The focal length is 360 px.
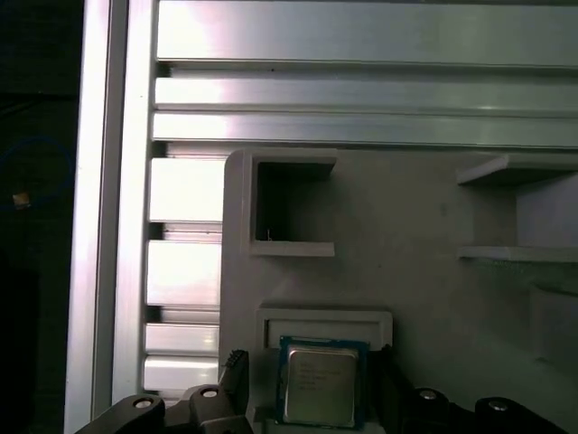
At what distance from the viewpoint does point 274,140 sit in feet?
0.57

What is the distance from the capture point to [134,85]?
176 mm

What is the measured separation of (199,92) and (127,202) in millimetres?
64

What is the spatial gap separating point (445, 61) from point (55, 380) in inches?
49.07

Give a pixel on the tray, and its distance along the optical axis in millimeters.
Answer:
(415, 271), 163 millimeters

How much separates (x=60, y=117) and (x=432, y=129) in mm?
1186

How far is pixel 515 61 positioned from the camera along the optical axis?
0.17 metres

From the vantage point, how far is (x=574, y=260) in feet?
0.41

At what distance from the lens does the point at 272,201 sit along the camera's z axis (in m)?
0.17

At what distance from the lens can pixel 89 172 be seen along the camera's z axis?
17.4cm

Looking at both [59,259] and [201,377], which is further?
[59,259]

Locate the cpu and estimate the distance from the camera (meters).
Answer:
(317,386), 0.147 meters

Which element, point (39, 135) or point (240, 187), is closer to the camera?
point (240, 187)

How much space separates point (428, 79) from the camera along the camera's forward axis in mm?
175

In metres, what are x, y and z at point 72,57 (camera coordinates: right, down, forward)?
(-0.643, -0.491, 1.057)

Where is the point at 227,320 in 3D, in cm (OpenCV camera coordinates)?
(-2.8, 4.5, 16.4)

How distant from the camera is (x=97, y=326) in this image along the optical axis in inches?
6.79

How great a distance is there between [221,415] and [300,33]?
0.548 ft
